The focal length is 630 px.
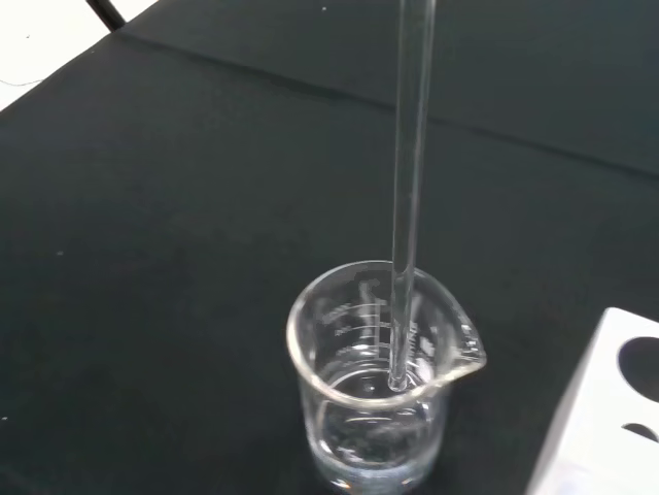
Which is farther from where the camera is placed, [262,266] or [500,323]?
[262,266]

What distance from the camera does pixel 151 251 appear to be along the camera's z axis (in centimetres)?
40.0

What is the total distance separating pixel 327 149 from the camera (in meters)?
0.46

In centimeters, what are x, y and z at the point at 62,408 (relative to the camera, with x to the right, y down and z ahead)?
(-14.0, 8.3, 32.9)

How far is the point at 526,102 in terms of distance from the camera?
48.6 cm

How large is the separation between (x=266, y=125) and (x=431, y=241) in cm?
17.0

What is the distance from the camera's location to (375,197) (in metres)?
0.42

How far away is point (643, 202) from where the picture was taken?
1.342ft

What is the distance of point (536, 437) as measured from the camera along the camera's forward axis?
30.6 cm

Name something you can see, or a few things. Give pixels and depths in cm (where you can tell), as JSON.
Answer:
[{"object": "glass rod", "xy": [410, 185]}, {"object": "rack", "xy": [608, 413], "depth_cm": 22.4}, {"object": "small clear glass beaker", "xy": [377, 382]}]

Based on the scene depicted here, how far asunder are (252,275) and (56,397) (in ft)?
0.41

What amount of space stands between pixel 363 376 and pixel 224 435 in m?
0.08

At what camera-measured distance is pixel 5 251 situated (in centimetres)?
40.6

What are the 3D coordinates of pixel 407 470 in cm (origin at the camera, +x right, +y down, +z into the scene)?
(3.2, 9.5, 27.0)

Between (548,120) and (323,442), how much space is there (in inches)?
12.50

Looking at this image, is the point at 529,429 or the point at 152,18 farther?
the point at 152,18

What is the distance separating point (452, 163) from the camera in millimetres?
443

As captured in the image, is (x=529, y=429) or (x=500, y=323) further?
(x=500, y=323)
